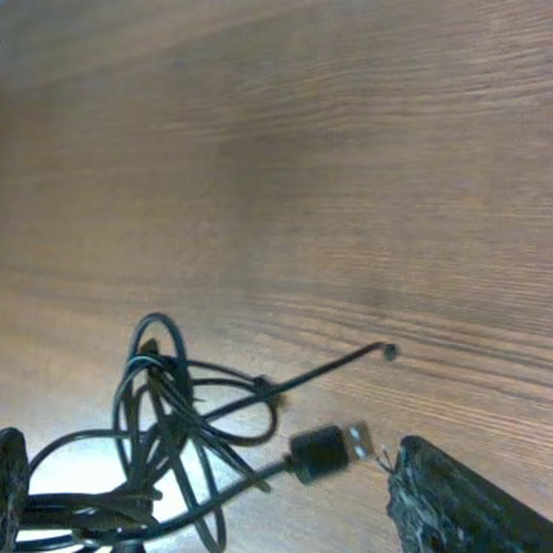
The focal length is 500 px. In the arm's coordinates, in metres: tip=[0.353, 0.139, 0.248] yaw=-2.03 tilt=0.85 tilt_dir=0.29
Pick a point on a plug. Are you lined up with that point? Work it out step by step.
Plug: at (327, 447)
Going straight down, the gripper lands at: (479, 387)
Error right in the image ≈ -0.099 m
Error up in the image ≈ -0.046 m
Image right, in the arm's axes = (cos(yaw), sin(yaw)) = (cos(-2.03), sin(-2.03)) = (-0.443, -0.896)
Image up, in the arm's axes = (-sin(yaw), cos(yaw)) = (0.896, -0.443)
Move = error right × image right + error up × image up = -0.099 × (-0.443, -0.896) + (-0.046) × (0.896, -0.443) = (0.003, 0.109) m
Target = tip + move = (0.353, 0.139) + (0.003, 0.109) = (0.356, 0.248) m
Length of the move = √(0.003² + 0.109²) = 0.109 m
Lined up (within 0.02 m)? 0.109 ≥ 0.02, so no
